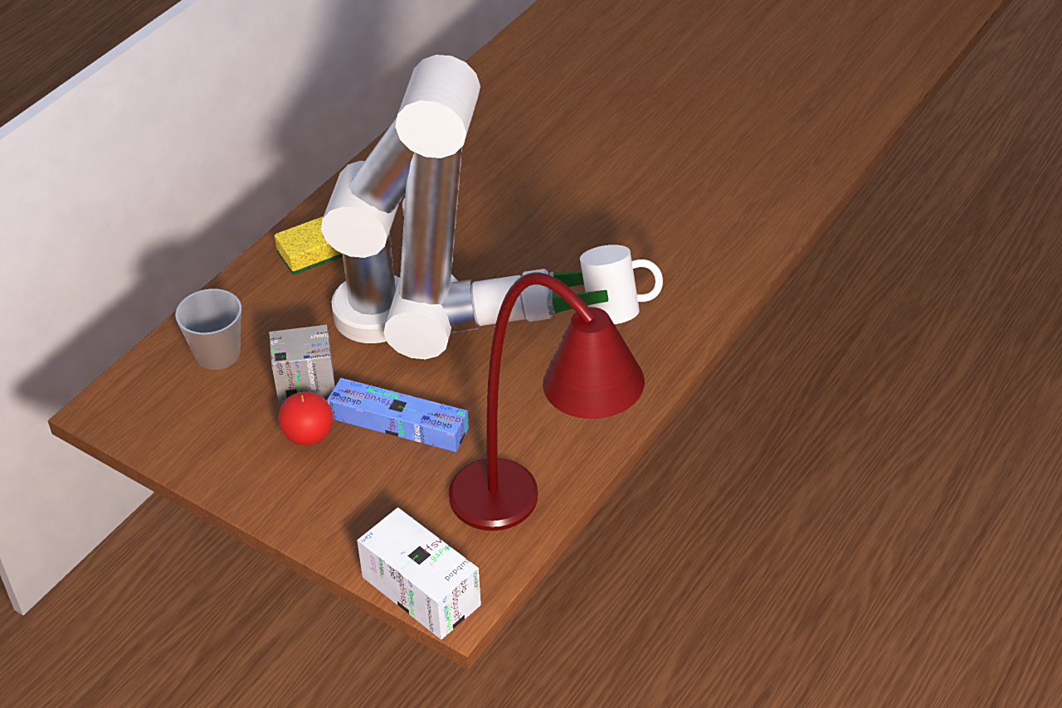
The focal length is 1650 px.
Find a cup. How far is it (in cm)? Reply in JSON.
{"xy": [211, 327], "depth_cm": 224.2}
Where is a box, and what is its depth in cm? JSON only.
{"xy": [302, 361], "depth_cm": 211.2}
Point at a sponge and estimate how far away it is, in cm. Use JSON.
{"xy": [304, 247], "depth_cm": 233.4}
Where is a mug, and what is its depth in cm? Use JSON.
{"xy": [616, 280], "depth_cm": 213.3}
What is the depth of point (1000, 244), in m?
3.264
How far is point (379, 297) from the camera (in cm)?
221.7
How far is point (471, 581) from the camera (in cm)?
189.2
